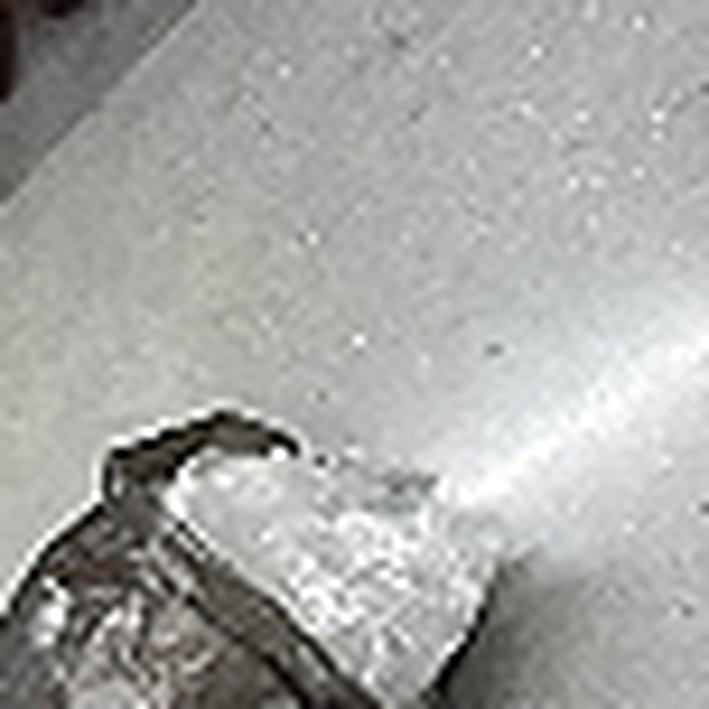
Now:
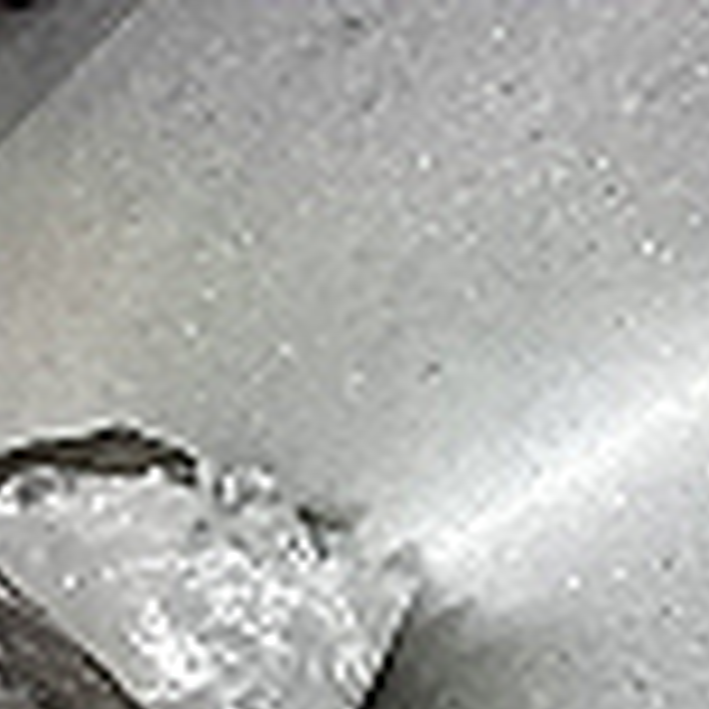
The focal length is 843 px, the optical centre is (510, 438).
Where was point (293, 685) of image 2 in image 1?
[421, 618]
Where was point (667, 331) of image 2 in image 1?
[698, 317]
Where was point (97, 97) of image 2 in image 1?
[153, 104]
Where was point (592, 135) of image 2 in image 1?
[626, 146]
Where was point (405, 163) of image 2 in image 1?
[456, 169]
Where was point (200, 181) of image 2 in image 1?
[262, 184]
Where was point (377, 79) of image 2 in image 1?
[424, 91]
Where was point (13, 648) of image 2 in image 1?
[211, 594]
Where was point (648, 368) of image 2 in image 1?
[684, 349]
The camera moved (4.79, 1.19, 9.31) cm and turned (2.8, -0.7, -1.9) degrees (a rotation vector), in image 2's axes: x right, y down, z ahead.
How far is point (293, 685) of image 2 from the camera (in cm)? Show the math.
Same point in image 1: (421, 618)
Lens distortion: small
Without the rotation = (421, 618) rotated by (-2.8, 0.7, 1.9) degrees = (424, 658)
Parallax in x = 424 - 293 = 131 px
Pixels from centre = 424 - 510 = -86 px
Depth = (focal length × move right - pixels from centre × move ahead) / parallax = (843 × 4.79 - (-86) × 9.31) / 131 = (4037.97 - (-800.66)) / 131 = 4838.63 / 131 = 36.9 cm
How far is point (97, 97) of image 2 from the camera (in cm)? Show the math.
Same point in image 1: (153, 104)
Lens distortion: small
Without the rotation = (153, 104) rotated by (-2.8, 0.7, 1.9) degrees = (182, 141)
Parallax in x = 182 - 97 = 85 px
Pixels from centre = 182 - 510 = -328 px
Depth = (focal length × move right - pixels from centre × move ahead) / parallax = (843 × 4.79 - (-328) × 9.31) / 85 = (4037.97 - (-3053.68)) / 85 = 7091.65 / 85 = 83.4 cm
